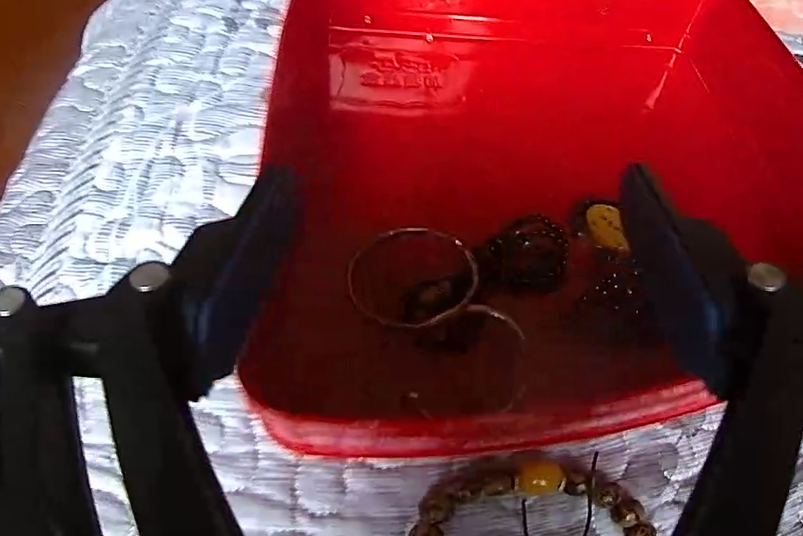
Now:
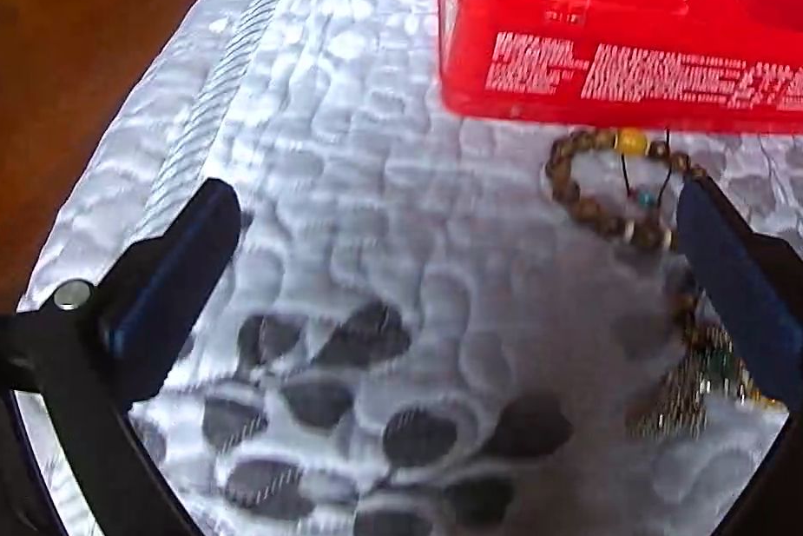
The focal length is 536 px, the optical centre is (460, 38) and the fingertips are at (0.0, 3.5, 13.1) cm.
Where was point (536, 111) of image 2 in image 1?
[405, 441]
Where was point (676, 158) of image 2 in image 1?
[602, 492]
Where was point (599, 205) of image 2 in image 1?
out of view
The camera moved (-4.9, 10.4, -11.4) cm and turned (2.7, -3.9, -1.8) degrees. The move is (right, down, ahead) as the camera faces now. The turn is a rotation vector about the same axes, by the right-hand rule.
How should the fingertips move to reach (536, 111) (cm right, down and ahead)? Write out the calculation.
In image 1: (405, 441)
Lens distortion: too large to triangulate
Depth ≈ 24.0 cm
Right of the camera = (x - centre x) * depth / focal length = (536 - 460) * 24.0 / 536 = 3.4 cm
Down from the camera = (y - centre y) * depth / focal length = (111 - 38) * 24.0 / 536 = 3.3 cm
Offset = (right, down, depth) - fingertips = (3.4, 3.3, 24.0) - (0.0, 3.5, 13.1) = (3.4, -0.2, 10.9) cm
Between the fingers? no
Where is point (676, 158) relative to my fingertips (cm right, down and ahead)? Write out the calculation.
In image 1: (602, 492)
Lens distortion: too large to triangulate
Depth ≈ 22.8 cm
Right of the camera ≈ 10.0 cm
Down from the camera ≈ 5.5 cm
Offset = (right, down, depth) - fingertips = (10.0, 5.5, 22.8) - (0.0, 3.5, 13.1) = (10.0, 2.0, 9.7) cm
Between the fingers? no
